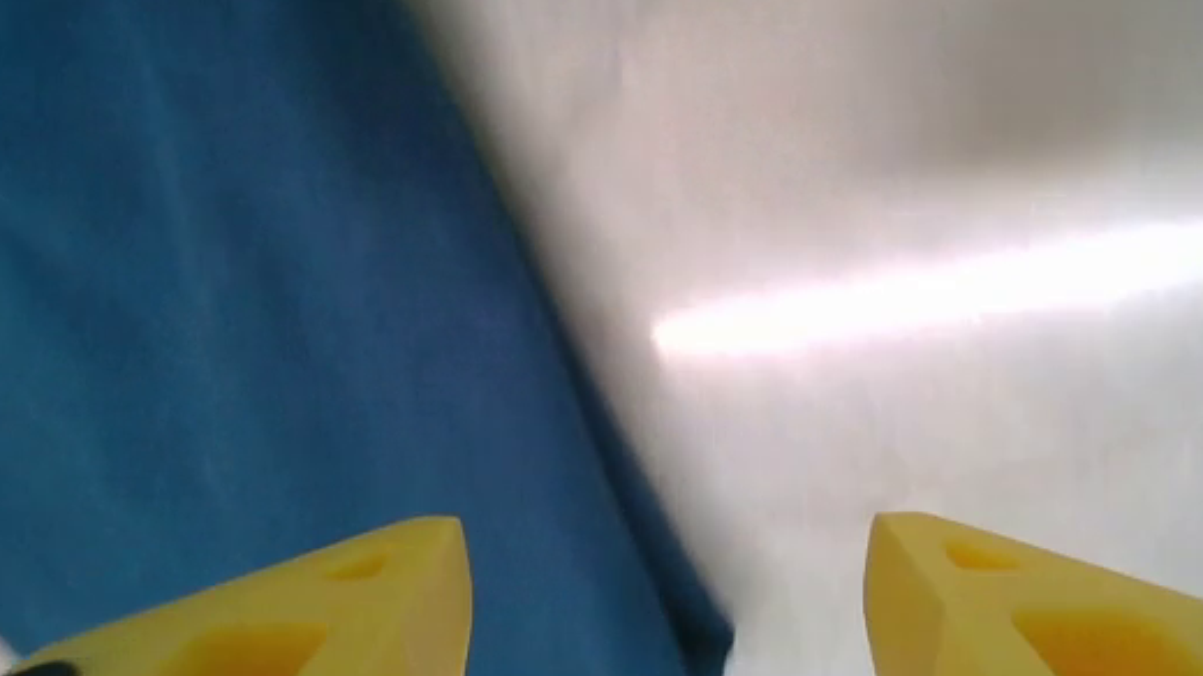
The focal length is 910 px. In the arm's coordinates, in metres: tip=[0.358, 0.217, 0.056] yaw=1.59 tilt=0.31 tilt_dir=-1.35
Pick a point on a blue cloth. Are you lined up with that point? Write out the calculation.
Blue cloth: at (239, 329)
Going straight down, the gripper lands at: (759, 304)
Offset right in the picture ≈ -0.090 m
Offset up in the picture ≈ -0.018 m
Picture right, in the arm's axes = (cos(yaw), sin(yaw)) = (cos(1.59), sin(1.59)) = (-0.019, 1.000)
Picture up, in the arm's axes = (-sin(yaw), cos(yaw)) = (-1.000, -0.019)
Move = offset right × picture right + offset up × picture up = -0.090 × (-0.019, 1.000) + (-0.018) × (-1.000, -0.019) = (0.020, -0.090) m
Goal = tip + move = (0.358, 0.217) + (0.020, -0.090) = (0.378, 0.127) m
Length of the move = √(0.020² + (-0.090)²) = 0.092 m
Lined up (within 0.02 m)? 0.092 ≥ 0.02, so no
